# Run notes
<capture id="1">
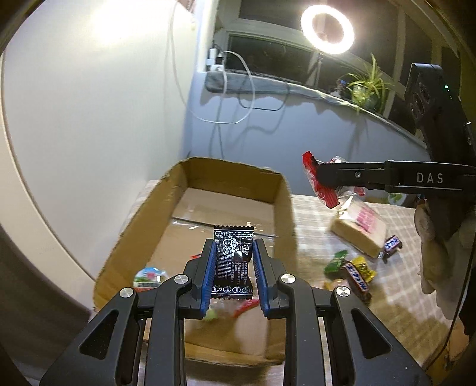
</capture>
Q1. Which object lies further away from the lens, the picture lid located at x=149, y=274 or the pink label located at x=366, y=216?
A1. the pink label

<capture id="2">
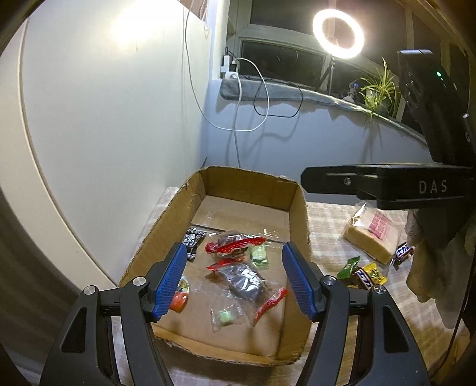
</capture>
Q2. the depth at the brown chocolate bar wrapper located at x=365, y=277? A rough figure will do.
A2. 19 cm

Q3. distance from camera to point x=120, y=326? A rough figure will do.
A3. 14 cm

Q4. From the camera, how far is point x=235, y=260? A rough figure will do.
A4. 21 cm

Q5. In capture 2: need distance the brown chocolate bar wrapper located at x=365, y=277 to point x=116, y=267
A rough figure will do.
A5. 34 cm

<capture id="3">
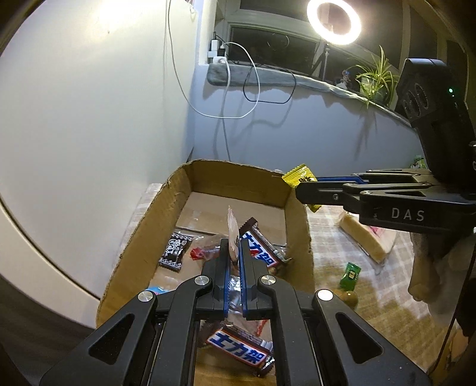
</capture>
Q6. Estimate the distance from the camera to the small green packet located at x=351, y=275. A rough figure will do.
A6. 20 cm

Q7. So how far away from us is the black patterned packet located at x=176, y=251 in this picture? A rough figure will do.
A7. 20 cm

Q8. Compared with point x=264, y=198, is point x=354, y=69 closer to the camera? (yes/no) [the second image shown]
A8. no

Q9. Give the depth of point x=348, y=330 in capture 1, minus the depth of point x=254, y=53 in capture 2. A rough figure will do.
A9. -100 cm

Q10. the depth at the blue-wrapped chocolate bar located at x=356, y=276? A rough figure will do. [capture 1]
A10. 19 cm

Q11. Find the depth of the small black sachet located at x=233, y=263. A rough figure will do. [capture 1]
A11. 11 cm

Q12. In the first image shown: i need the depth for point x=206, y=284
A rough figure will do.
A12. 8 cm

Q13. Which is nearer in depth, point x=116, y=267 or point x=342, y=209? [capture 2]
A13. point x=116, y=267

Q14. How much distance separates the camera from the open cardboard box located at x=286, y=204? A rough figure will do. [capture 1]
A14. 24 cm

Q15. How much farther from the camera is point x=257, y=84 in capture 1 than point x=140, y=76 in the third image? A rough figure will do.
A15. 34 cm

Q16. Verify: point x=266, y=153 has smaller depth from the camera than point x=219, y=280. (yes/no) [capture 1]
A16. no

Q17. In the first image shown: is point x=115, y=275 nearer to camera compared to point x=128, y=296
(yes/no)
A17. no

